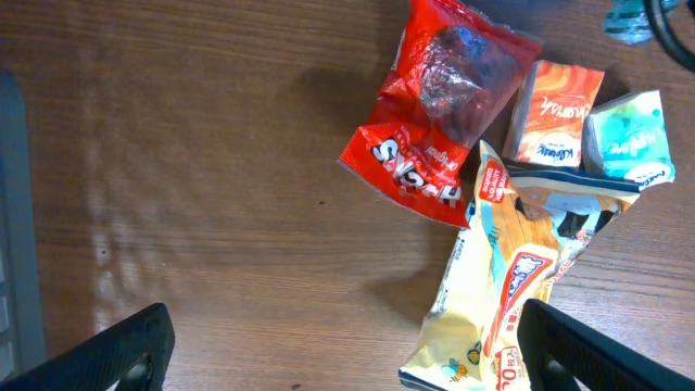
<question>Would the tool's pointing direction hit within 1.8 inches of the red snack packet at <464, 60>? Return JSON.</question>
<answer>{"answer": false}</answer>
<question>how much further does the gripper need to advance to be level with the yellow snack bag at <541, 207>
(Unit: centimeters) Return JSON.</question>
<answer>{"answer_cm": 14.2}</answer>
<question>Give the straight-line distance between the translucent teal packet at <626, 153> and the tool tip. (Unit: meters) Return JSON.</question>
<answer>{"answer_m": 0.282}</answer>
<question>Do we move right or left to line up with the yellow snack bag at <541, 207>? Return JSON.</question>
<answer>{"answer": "right"}</answer>
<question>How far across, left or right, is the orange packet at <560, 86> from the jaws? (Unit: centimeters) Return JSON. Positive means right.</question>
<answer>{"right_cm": 15.4}</answer>
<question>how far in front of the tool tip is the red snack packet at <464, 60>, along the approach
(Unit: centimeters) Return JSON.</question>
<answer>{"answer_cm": 18.7}</answer>
